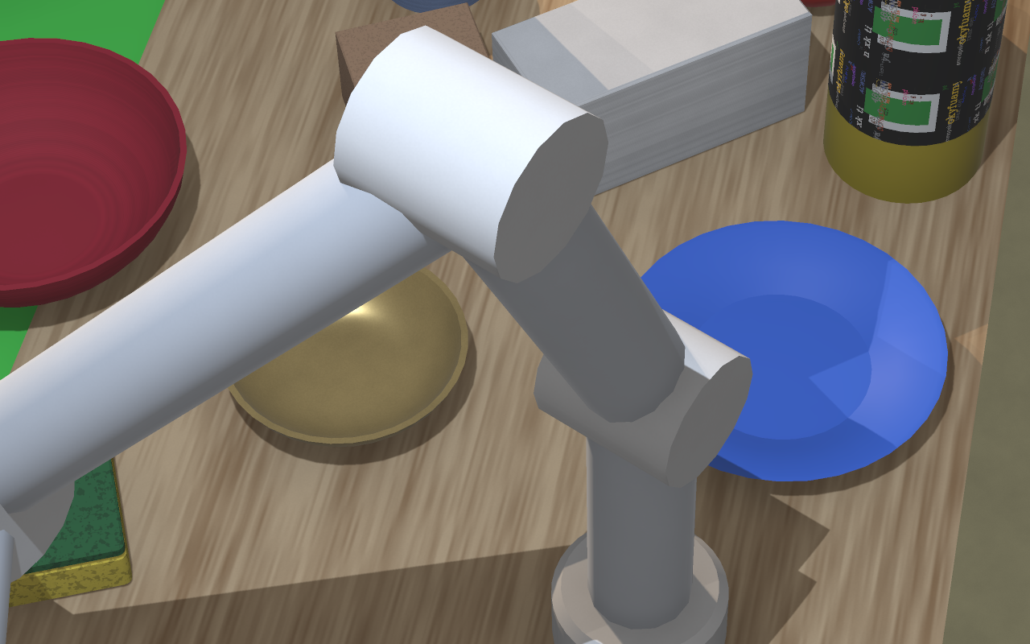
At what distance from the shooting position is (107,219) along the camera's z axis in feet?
4.251

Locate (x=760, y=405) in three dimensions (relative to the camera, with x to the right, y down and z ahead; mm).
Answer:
(108, 37, 1219)

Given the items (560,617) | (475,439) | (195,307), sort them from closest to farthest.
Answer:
(195,307) < (560,617) < (475,439)

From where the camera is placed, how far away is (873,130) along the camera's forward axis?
1.264 metres

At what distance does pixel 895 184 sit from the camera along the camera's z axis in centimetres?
128.6

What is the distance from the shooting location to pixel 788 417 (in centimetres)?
121.4

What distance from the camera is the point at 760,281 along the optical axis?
1.259m

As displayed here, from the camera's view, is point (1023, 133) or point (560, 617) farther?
point (1023, 133)

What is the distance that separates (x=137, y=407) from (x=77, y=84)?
1.495ft

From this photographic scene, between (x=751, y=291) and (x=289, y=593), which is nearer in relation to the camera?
(x=289, y=593)

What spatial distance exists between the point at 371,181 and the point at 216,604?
15.86 inches

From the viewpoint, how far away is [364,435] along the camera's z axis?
118.5 cm

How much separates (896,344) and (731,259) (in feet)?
0.282

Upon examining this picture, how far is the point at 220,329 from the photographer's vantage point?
859mm

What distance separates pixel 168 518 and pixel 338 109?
0.247 metres

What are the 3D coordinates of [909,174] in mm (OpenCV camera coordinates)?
(182, -68, 1279)

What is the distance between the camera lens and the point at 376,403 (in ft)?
4.018
